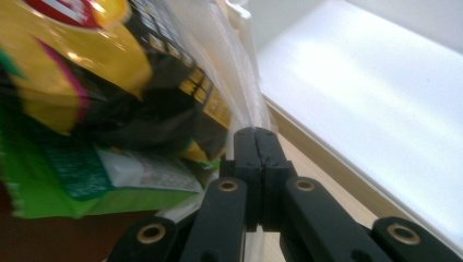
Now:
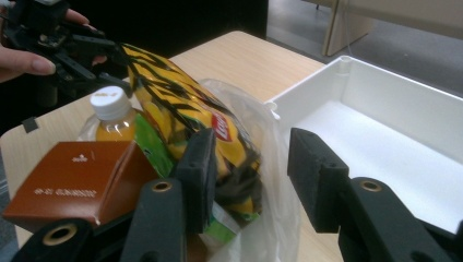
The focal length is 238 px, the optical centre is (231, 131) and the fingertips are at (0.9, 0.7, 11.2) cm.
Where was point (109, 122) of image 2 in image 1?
out of view
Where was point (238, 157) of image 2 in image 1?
[128, 69]
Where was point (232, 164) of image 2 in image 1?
[107, 82]
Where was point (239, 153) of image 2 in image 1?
[131, 60]
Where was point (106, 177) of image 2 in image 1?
out of view
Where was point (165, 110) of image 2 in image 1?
out of view
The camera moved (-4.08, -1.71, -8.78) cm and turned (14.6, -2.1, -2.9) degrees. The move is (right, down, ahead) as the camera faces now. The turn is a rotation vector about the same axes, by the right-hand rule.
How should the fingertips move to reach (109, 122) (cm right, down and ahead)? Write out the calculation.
In image 1: out of view, so can't triangulate
Estimated depth ~ 21.5 cm
Right of the camera = (x - centre x) * depth / focal length = (109 - 231) * 21.5 / 238 = -11.0 cm
Down from the camera = (y - centre y) * depth / focal length = (122 - 131) * 21.5 / 238 = -0.8 cm
From the fingertips = (right, down, depth) - fingertips = (-11.0, -0.8, 21.5) - (0.9, 0.7, 11.2) = (-11.9, -1.5, 10.3) cm
Is that point where the fingertips would close? no
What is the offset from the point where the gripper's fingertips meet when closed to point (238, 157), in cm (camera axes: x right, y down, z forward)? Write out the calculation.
In image 1: (128, 69)
Lens distortion: small
With the camera's turn undone = (128, 69) rotated by (-14.6, 2.1, 2.9) degrees = (143, 127)
Disparity in x = 143 - 238 = -95 px
Pixels from centre = 143 - 231 = -88 px
Depth = (focal length * move right - pixels from centre * move ahead) / disparity = (238 * (-4.08) - (-88) * (-8.78)) / (-95) = (-971.04 - 772.64) / (-95) = -1743.68 / (-95) = 18.4 cm
Right of the camera = (x - centre x) * depth / focal length = (238 - 231) * 18.4 / 238 = 0.5 cm
Down from the camera = (y - centre y) * depth / focal length = (157 - 131) * 18.4 / 238 = 2.0 cm
From the fingertips = (right, down, depth) - fingertips = (0.5, 2.0, 18.4) - (0.9, 0.7, 11.2) = (-0.4, 1.3, 7.2) cm
Is that point where the fingertips would close? no
